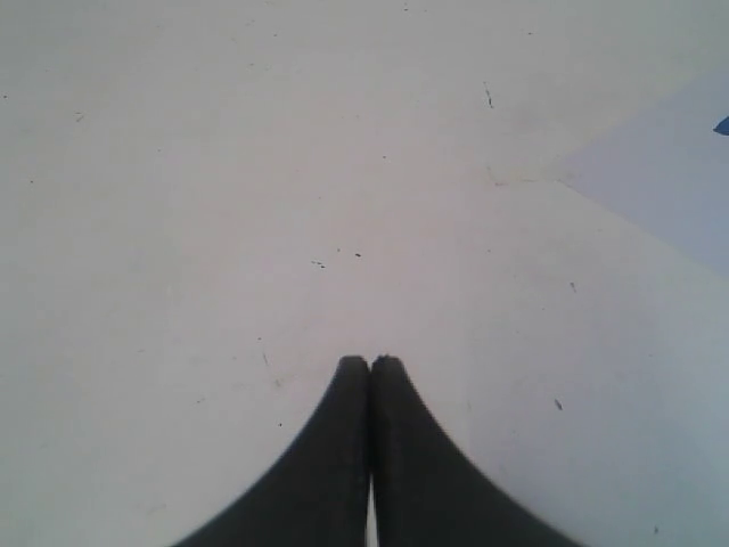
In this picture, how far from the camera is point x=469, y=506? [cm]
Maybe 6.7 cm.

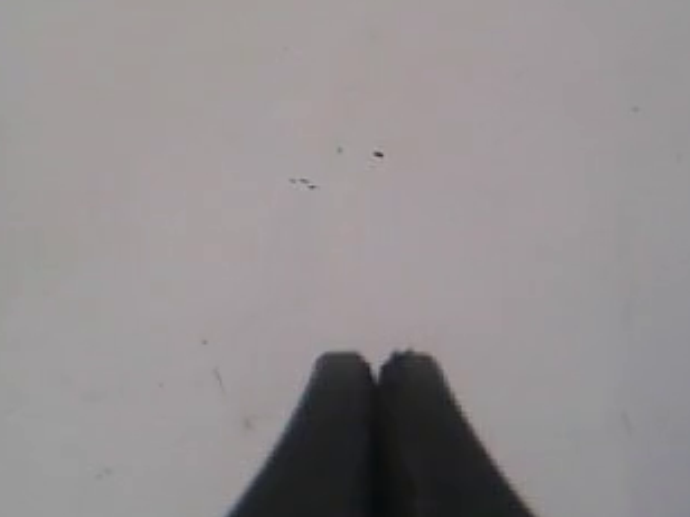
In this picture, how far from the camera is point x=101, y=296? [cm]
Maybe 30.5 cm.

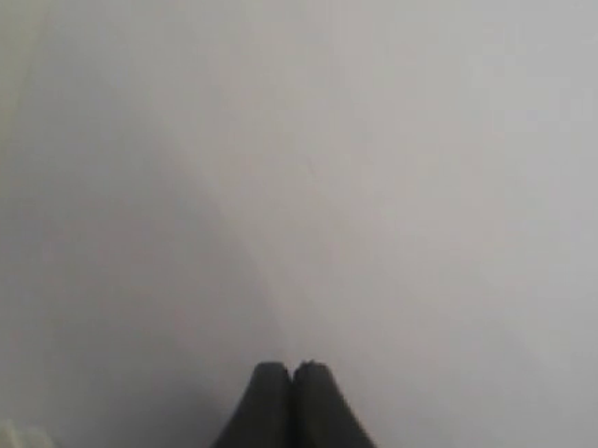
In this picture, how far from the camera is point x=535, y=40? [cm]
Maybe 17.5 cm.

